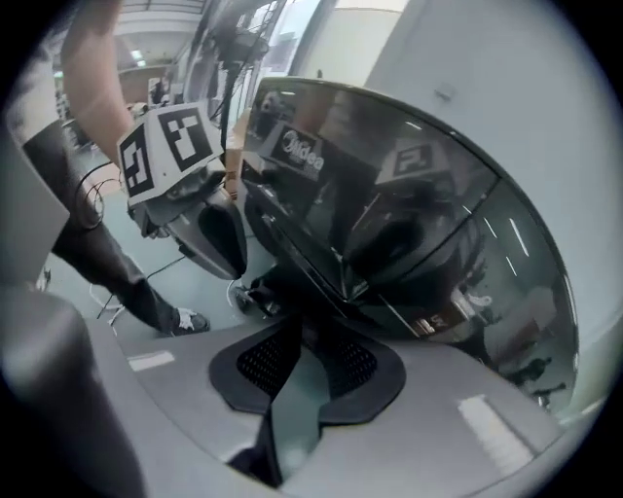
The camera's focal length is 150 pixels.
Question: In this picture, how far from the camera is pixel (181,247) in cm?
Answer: 12.0 centimeters

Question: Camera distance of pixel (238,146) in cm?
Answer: 79.1 centimeters

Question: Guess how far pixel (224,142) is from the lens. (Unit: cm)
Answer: 56.9 centimeters

